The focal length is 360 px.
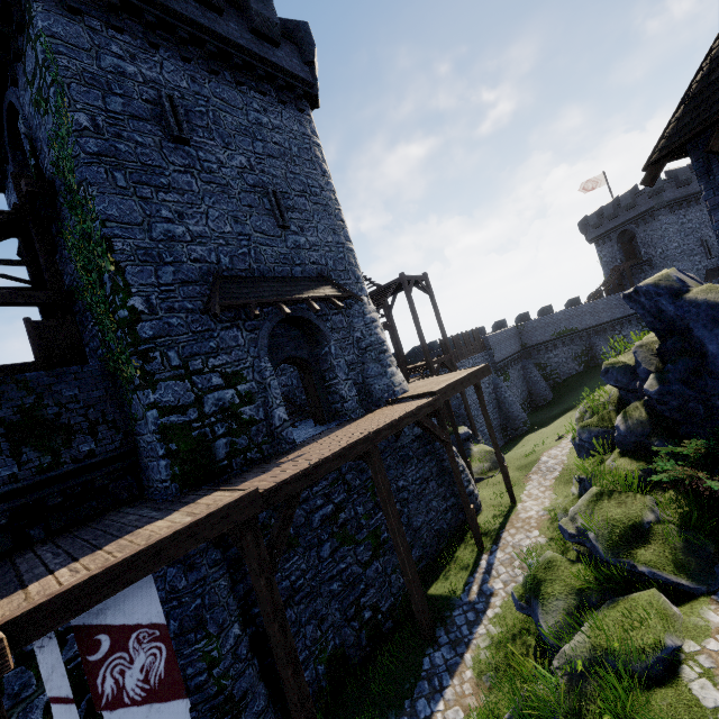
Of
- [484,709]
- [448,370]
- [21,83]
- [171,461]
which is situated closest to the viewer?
[484,709]

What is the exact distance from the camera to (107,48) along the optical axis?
10117 mm

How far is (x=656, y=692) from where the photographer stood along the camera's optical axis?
4.86m

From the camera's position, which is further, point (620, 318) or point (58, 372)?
point (620, 318)

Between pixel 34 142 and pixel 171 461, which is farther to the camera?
pixel 34 142

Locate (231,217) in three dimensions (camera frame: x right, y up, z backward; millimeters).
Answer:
(-4184, 4663, -11797)

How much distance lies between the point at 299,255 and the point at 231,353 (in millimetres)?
4991

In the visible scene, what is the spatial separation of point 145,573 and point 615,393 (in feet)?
46.9

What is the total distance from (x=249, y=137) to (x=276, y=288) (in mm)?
6043

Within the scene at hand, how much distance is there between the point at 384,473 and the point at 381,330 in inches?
290

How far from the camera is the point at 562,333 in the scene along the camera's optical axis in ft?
127

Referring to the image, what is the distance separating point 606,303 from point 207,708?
45.6m

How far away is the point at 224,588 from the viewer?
8.09m

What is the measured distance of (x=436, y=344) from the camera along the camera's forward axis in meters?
34.0

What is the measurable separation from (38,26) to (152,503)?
12.4 meters

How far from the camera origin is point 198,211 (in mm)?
10961

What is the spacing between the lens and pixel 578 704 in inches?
207

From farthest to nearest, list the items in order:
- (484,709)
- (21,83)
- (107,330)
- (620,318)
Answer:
(620,318), (21,83), (107,330), (484,709)

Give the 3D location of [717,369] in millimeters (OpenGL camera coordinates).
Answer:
(8678, -232, -8719)

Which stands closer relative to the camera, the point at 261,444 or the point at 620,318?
the point at 261,444

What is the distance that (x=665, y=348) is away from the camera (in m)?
10.2

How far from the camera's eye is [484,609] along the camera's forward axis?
10.2 m

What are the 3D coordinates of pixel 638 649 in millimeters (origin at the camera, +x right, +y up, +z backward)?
(4104, -4269, -5285)
